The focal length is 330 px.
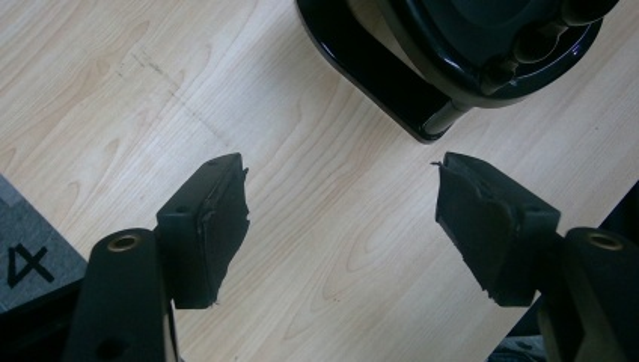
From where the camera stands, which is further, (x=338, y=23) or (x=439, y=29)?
(x=338, y=23)

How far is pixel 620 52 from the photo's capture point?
0.943 ft

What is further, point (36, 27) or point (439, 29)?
point (36, 27)

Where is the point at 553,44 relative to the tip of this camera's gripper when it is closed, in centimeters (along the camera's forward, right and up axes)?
(1.6, 8.2, 5.6)

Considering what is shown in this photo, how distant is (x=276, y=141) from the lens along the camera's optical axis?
285mm

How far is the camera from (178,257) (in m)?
0.075

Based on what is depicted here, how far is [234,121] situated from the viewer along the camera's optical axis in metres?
0.288

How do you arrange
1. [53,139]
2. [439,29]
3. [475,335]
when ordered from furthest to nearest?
[53,139]
[475,335]
[439,29]

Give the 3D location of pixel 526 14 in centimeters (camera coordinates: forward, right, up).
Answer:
(18.5, 11.8, 9.5)

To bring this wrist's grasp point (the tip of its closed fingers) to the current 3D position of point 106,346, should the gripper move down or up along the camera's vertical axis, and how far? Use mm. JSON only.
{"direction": "down", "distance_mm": 24}

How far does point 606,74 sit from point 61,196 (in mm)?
491

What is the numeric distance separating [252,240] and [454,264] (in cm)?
17.1

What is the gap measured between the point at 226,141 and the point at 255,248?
96 millimetres

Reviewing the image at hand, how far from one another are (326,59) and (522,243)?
25.4 centimetres

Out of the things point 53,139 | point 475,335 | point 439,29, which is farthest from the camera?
point 53,139

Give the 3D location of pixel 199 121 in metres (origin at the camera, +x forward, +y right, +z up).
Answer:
(0.288, -0.106, 0.053)

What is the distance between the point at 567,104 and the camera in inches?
11.18

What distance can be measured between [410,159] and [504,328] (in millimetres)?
159

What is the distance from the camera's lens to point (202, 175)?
0.093 m

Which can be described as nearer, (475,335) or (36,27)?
(475,335)

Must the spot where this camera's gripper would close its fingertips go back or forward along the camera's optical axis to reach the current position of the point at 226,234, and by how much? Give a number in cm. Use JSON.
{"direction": "back", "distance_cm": 2.1}

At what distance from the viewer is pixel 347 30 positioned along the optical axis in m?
0.285

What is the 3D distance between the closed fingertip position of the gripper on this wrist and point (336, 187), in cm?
16.9

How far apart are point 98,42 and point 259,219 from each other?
220 millimetres

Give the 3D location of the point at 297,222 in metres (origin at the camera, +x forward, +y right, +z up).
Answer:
(0.278, -0.019, -0.035)

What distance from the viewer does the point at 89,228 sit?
281 millimetres

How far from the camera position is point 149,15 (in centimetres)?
29.8
